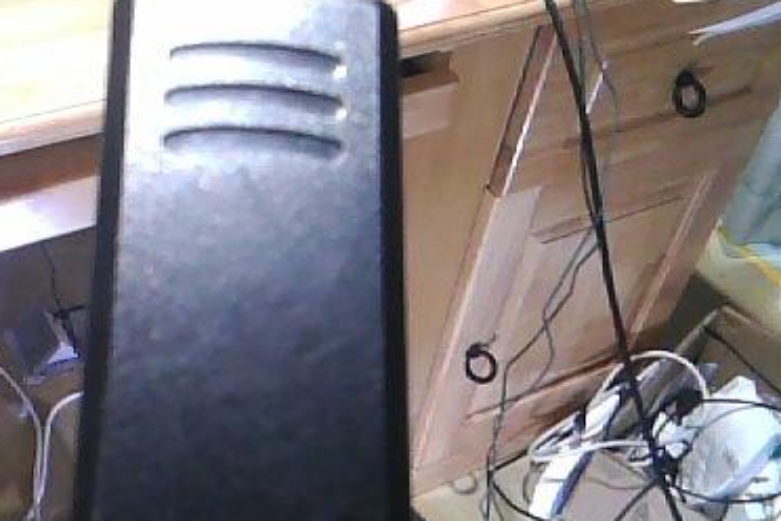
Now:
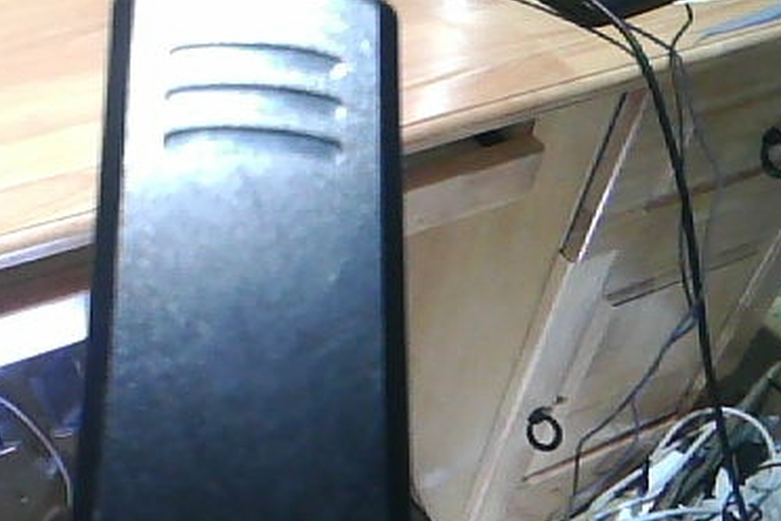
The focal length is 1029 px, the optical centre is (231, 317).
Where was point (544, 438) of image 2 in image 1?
[481, 371]
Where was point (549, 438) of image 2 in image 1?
[485, 371]
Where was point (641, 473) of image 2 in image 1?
[579, 413]
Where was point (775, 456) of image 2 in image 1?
[707, 395]
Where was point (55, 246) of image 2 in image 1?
out of view
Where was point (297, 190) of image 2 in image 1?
moved
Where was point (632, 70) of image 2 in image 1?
[538, 5]
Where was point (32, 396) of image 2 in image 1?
[5, 345]
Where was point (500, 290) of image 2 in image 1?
[437, 229]
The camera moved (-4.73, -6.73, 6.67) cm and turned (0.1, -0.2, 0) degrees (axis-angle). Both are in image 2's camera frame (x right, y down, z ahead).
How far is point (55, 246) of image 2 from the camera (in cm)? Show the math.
Match in image 1: out of view, so can't triangulate
Estimated depth ≈ 60.4 cm
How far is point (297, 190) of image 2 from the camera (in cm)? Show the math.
Match in image 1: it moved, so can't triangulate
Estimated depth ≈ 10.6 cm
